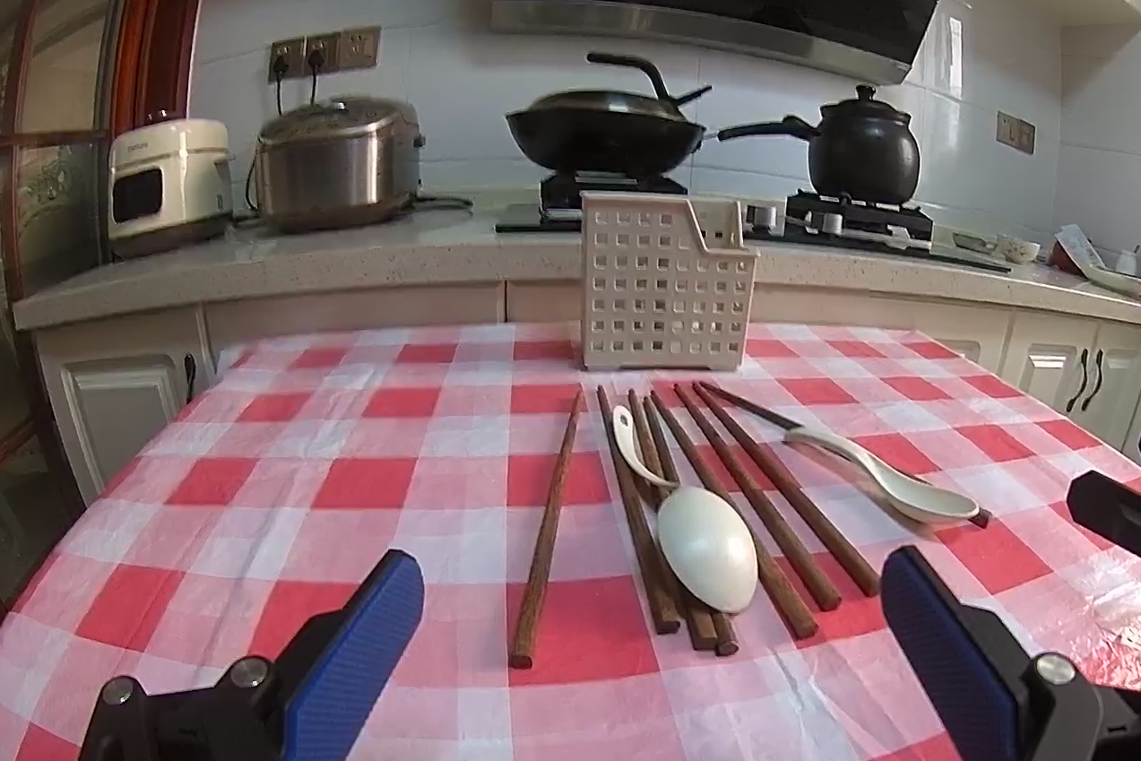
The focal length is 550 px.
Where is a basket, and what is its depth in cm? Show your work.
Position in the image: (666, 301)
Edge pixels: (668, 367), (670, 195)
Size in pixels = √((670 − 668)² + (367 − 195)²) = 172 px
Real size ≈ 14.7 cm
Depth = focal length × real size / size in pixels = 550 × 14.7 / 172 = 47.0 cm
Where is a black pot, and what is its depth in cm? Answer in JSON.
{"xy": [860, 147], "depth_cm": 82.6}
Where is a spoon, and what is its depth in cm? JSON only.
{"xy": [706, 544], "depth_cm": 21.9}
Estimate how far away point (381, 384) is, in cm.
42.2
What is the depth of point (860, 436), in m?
0.38
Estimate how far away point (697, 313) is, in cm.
46.5
